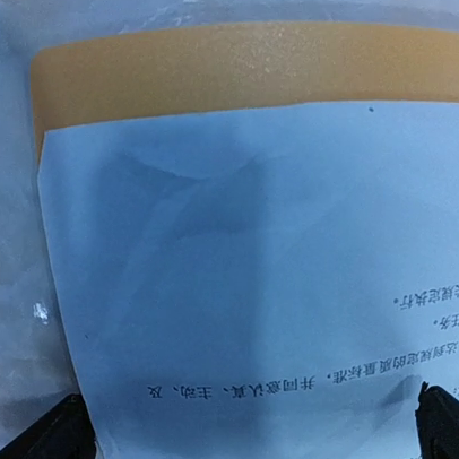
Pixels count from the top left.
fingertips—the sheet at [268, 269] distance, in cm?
3.9cm.
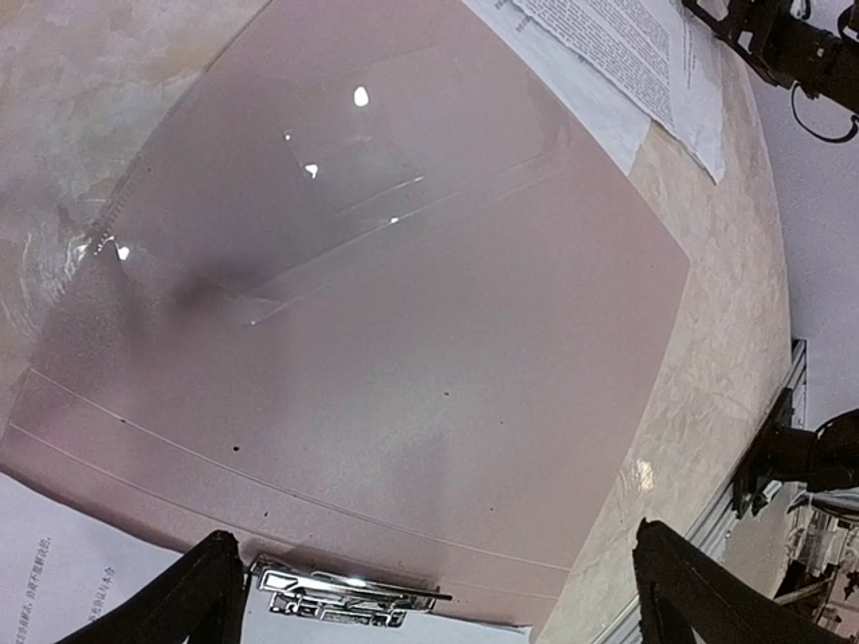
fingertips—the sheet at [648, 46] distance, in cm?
36.3cm.
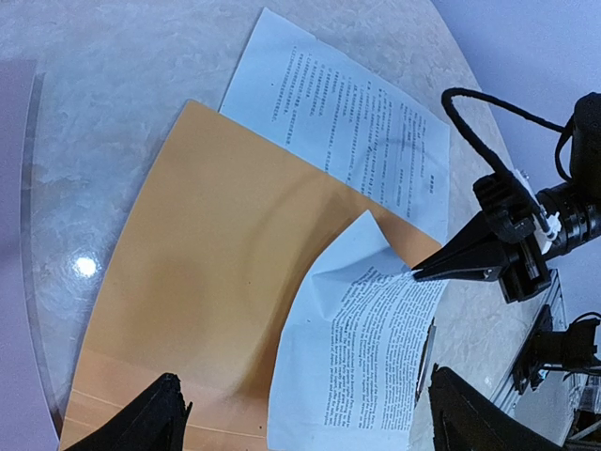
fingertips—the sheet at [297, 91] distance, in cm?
27.3cm.
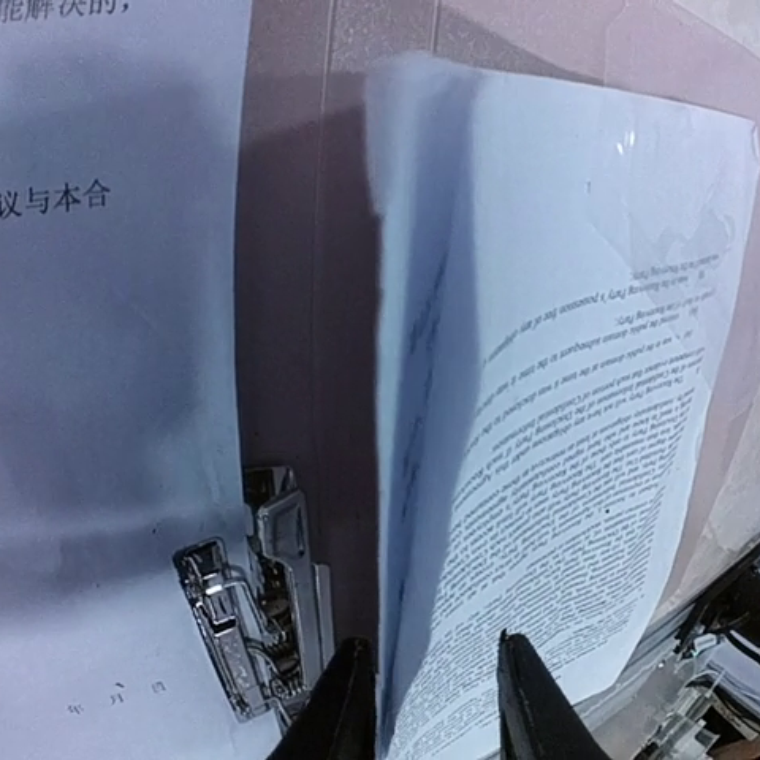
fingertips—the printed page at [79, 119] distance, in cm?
10.5cm.
